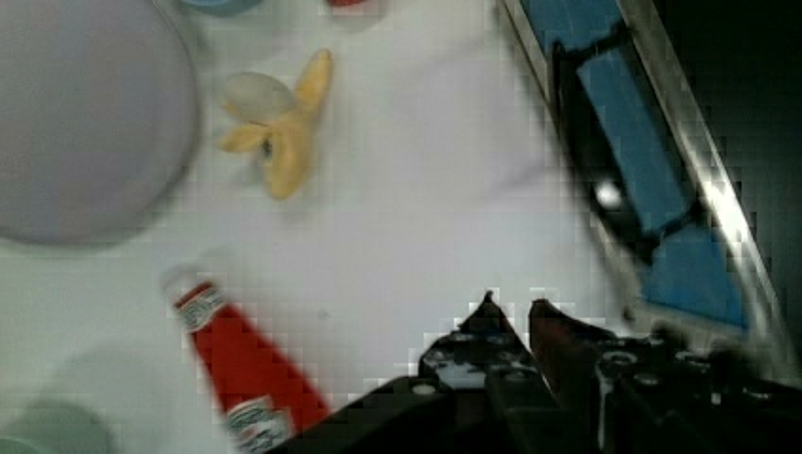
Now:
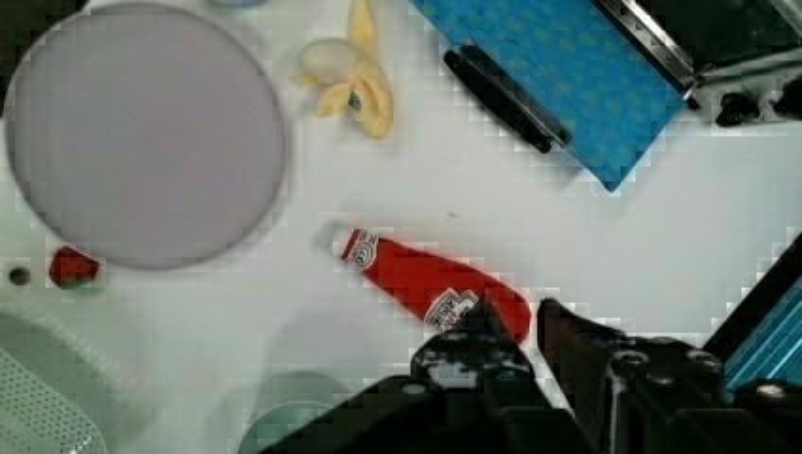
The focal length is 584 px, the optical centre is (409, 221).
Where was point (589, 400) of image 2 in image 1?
on the gripper
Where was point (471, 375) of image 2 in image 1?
on the gripper
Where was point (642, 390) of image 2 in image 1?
on the gripper
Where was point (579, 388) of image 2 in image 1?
on the gripper
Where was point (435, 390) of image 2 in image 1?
on the gripper
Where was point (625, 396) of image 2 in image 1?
on the gripper
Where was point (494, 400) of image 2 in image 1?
on the gripper
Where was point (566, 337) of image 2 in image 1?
on the gripper
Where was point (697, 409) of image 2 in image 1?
on the gripper
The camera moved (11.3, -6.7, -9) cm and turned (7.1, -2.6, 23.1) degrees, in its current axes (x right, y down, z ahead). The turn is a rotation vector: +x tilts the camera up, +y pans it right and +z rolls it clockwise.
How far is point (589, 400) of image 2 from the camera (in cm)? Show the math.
Same point in image 1: it moves with the camera, so can't triangulate
Depth ≈ 14.3 cm
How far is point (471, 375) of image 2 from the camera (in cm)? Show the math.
Same point in image 1: it moves with the camera, so can't triangulate
Depth ≈ 11.6 cm
